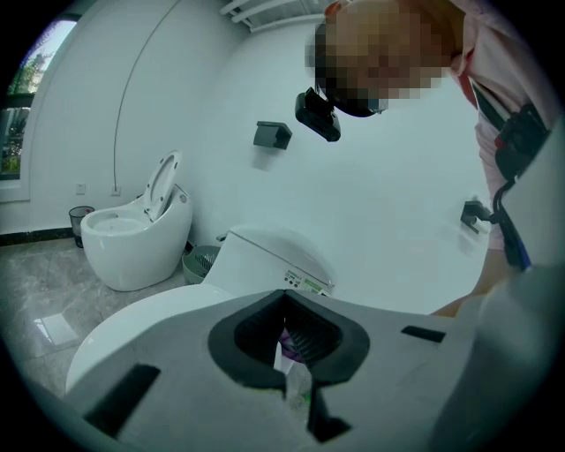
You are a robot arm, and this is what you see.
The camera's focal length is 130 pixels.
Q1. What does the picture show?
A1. A wide-angle view from a gripper shows a white-walled bathroom with toilets, bins on a grey tiled floor, and a person with a blurred-out face leaning in at the upper right.

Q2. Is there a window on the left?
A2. Yes, part of a window is visible at the left edge.

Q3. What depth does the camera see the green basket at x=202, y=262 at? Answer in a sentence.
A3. The green basket at x=202, y=262 appears at a camera distance of 79.2 cm.

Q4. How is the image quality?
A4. Slightly soft, with fisheye distortion

